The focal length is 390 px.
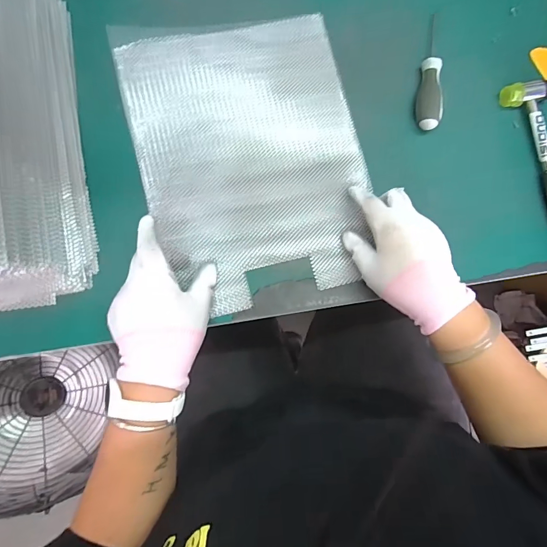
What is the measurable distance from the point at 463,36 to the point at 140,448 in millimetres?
601

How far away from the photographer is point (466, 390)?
1.226 feet

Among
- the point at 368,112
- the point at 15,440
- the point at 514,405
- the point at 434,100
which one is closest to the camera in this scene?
the point at 514,405

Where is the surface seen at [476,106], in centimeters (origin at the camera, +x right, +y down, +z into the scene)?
(25.9, -21.3, 46.9)

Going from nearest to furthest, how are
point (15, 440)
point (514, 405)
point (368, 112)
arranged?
point (514, 405) < point (368, 112) < point (15, 440)

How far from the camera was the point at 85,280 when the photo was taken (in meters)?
0.420

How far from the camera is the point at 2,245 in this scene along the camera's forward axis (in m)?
0.305

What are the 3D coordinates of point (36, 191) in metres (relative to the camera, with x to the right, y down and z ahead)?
(-0.212, -0.075, 0.362)

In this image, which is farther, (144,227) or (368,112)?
(368,112)

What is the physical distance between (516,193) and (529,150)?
0.170ft

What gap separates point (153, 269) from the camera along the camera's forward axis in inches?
14.76

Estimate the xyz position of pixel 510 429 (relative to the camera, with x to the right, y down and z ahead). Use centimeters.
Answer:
(22.1, 14.5, 34.7)

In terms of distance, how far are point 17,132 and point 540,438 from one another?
537 millimetres

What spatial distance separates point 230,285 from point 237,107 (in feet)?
0.683

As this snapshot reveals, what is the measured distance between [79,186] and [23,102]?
9.1 cm

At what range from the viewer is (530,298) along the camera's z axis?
106.2 centimetres

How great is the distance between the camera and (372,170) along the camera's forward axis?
1.797ft

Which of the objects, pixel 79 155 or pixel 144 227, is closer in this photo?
pixel 144 227

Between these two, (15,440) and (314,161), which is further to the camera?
(15,440)

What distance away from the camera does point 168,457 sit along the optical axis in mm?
374

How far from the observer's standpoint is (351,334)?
56.8cm

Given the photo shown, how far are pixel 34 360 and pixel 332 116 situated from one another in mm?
775

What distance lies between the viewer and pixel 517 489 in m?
0.254
